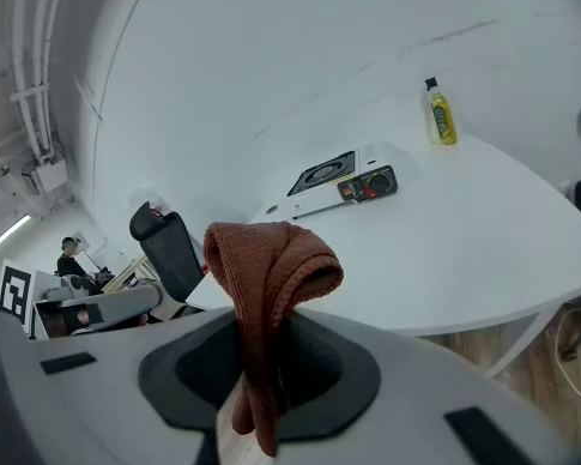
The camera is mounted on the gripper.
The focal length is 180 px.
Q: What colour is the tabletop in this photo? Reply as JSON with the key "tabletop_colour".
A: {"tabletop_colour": "white"}
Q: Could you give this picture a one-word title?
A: Gripping
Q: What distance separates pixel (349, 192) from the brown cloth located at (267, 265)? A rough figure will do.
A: 41 centimeters.
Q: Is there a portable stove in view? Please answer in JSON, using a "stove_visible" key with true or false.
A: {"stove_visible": true}
